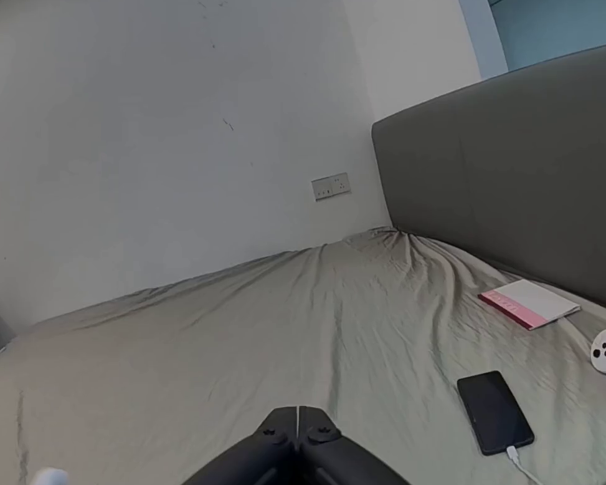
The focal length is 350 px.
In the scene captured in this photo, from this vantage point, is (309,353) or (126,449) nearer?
(126,449)

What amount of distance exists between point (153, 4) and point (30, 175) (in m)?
1.039

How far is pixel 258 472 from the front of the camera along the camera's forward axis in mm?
71

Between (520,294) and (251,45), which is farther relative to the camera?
(251,45)

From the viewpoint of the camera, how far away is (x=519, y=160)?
709 mm

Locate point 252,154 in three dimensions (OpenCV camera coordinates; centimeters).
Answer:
(-22.9, -40.5, 158.0)

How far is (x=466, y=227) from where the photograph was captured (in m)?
1.026

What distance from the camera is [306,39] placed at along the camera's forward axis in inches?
59.76

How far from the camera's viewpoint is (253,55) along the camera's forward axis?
4.915 feet

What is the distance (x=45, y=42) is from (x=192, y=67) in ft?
2.763

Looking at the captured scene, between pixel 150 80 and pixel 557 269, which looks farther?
pixel 150 80

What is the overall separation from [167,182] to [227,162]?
0.294m

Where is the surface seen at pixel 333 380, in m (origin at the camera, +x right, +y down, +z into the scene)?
(0.057, 0.256, 0.624)

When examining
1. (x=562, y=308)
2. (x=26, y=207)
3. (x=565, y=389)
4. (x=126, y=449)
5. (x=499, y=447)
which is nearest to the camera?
(x=499, y=447)

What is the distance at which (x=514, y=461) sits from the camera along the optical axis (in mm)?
337

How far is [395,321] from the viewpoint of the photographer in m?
0.788

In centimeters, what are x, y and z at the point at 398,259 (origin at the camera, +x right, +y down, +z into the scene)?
(33.1, 5.6, 120.1)

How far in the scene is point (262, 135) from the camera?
1.573 metres

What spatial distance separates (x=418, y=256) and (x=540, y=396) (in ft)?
2.481

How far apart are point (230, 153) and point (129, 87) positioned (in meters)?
0.591

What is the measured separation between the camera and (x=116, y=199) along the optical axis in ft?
4.985

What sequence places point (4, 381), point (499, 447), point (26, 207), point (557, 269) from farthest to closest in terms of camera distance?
point (26, 207) → point (4, 381) → point (557, 269) → point (499, 447)

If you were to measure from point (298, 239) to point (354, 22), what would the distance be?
1.089 m
